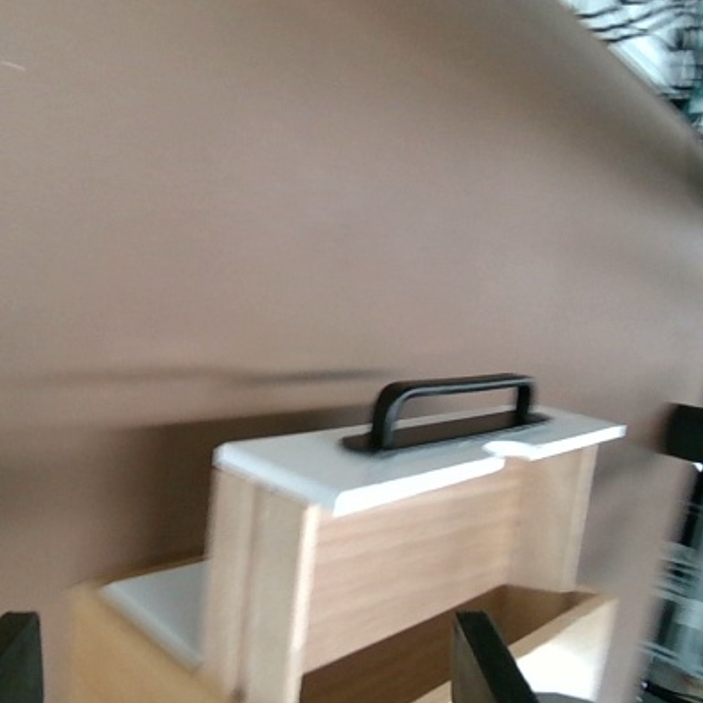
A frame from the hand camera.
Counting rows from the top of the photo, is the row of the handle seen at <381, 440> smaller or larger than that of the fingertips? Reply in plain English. The row number is smaller for the handle seen at <381, 440>.
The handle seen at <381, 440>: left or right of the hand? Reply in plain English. In this image, the handle seen at <381, 440> sits on the gripper's right.
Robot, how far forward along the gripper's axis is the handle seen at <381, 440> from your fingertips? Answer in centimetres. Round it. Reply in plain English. Along where the gripper points, the separation between its tips and the handle seen at <381, 440> is 20 cm.
